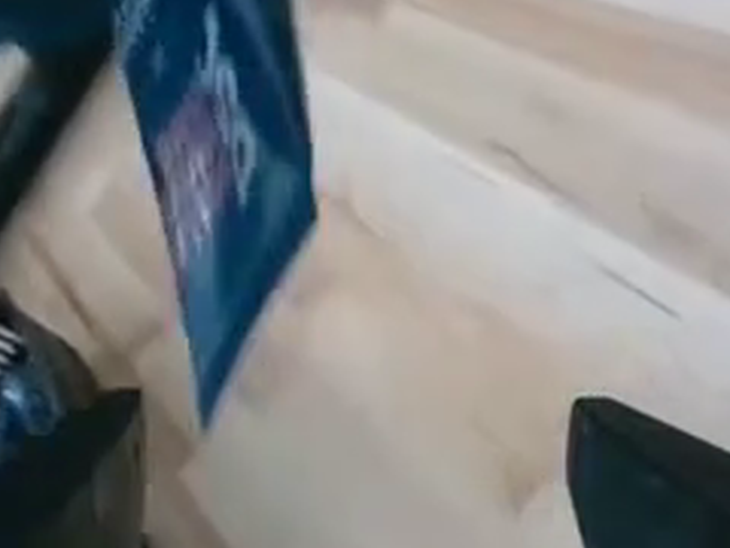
Input: The spot at pixel (722, 22) from the spot at pixel (147, 315), distance?
A. 28 cm
B. 15 cm
Output: A
Input: Can you tell me whether the spot at pixel (393, 372) or the spot at pixel (147, 315) is closer to the camera?
A. the spot at pixel (147, 315)
B. the spot at pixel (393, 372)
Output: B
Input: Is the spot at pixel (360, 391) more than 20 cm from where the picture was taken?
A. No
B. Yes
Output: B
Input: Between the spot at pixel (308, 16) and the spot at pixel (722, 22), what's closest to the camera?
A. the spot at pixel (308, 16)
B. the spot at pixel (722, 22)
Output: B
Input: So how far away from us is the spot at pixel (424, 442) in this picture?
A. 34 cm
B. 48 cm
C. 24 cm
D. 68 cm
Output: A
